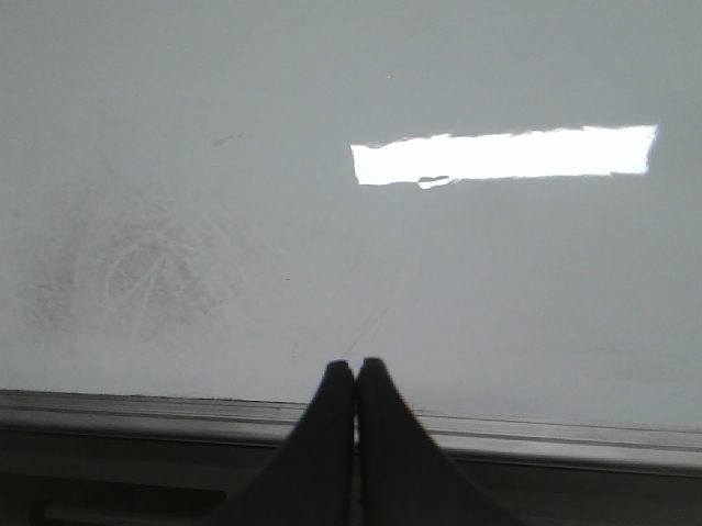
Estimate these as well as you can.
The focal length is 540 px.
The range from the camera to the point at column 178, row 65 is 369 millimeters.
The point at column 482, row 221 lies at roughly 295 millimeters from the camera.
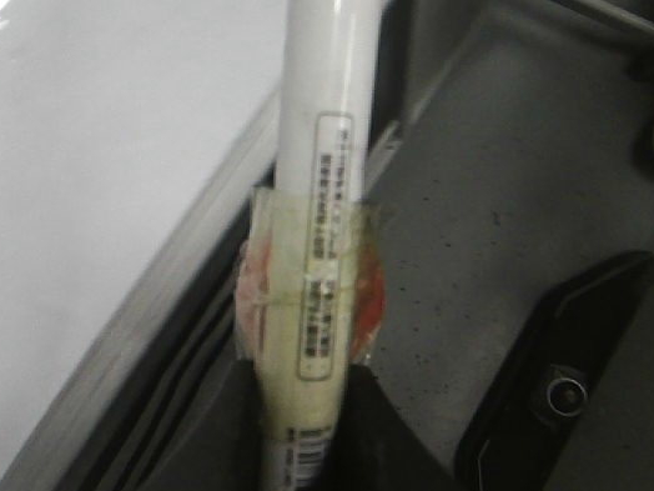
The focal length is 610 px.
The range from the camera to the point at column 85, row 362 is 226 millimeters.
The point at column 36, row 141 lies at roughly 195 millimeters from the camera.
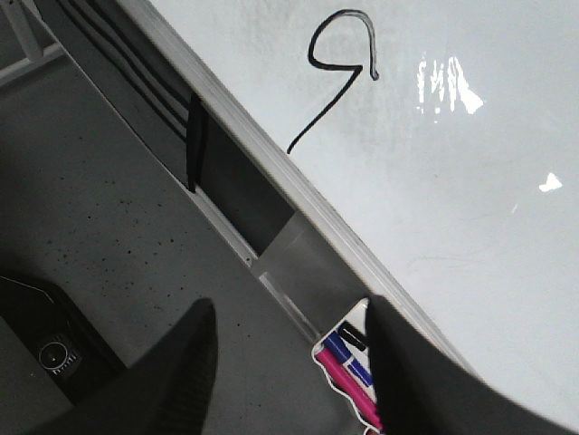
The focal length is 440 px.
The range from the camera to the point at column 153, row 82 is 504 millimeters.
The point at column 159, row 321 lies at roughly 1050 millimeters from the camera.
